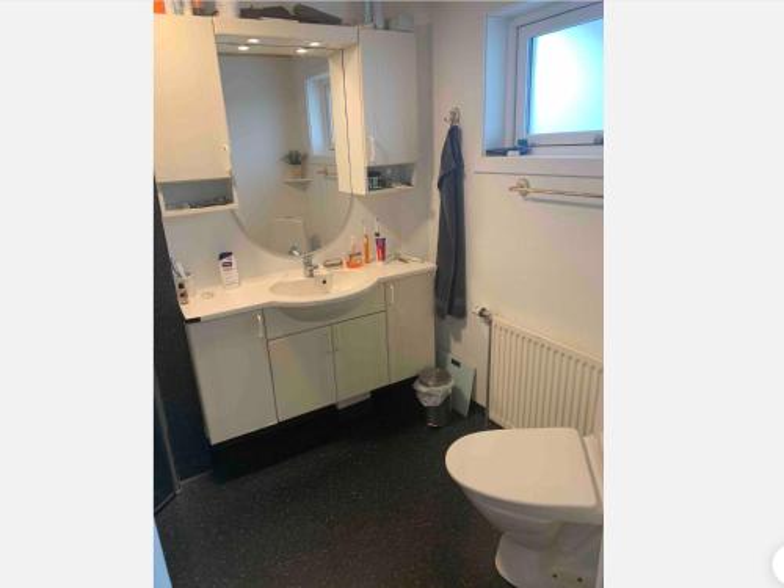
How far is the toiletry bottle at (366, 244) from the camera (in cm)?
250.8
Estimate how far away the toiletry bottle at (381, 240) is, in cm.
250.8
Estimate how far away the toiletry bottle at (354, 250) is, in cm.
246.5
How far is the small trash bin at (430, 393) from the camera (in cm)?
240.2
